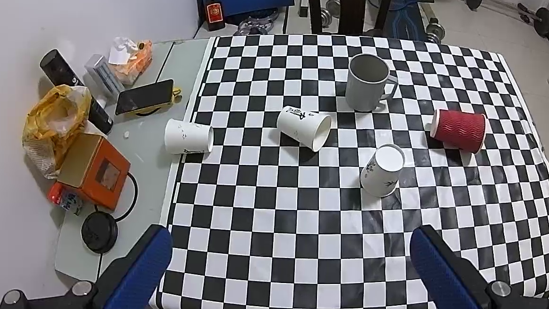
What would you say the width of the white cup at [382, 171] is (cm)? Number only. 6.0
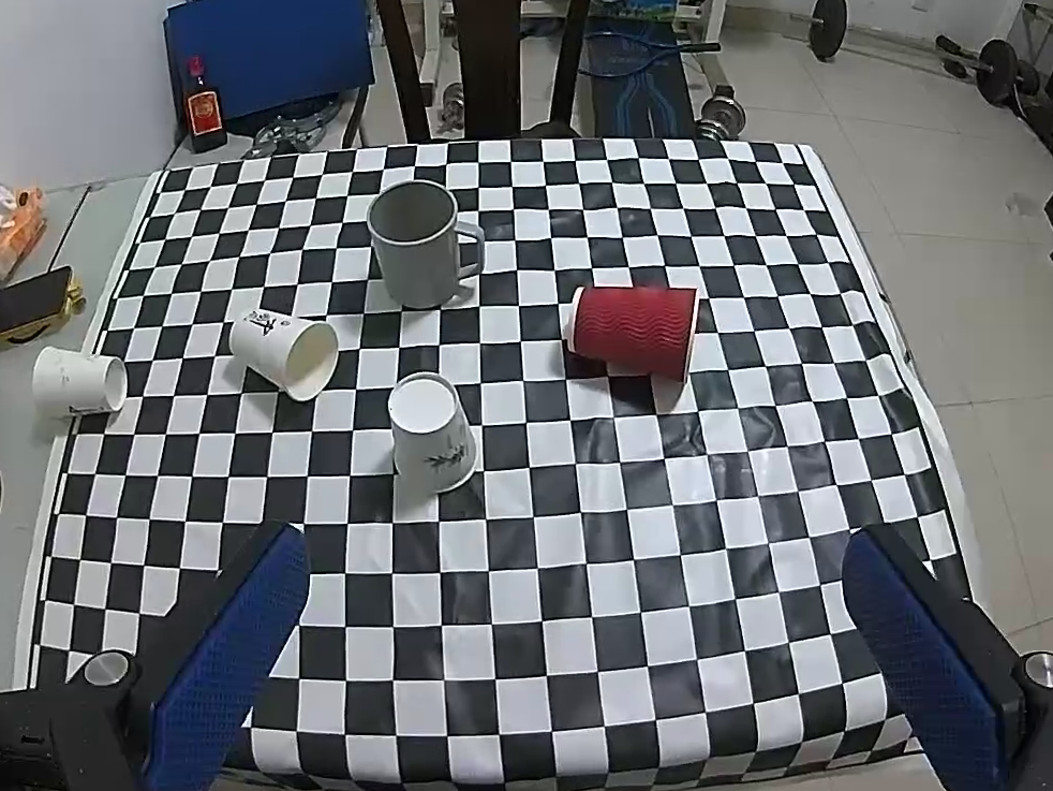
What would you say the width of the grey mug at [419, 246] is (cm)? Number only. 9.4
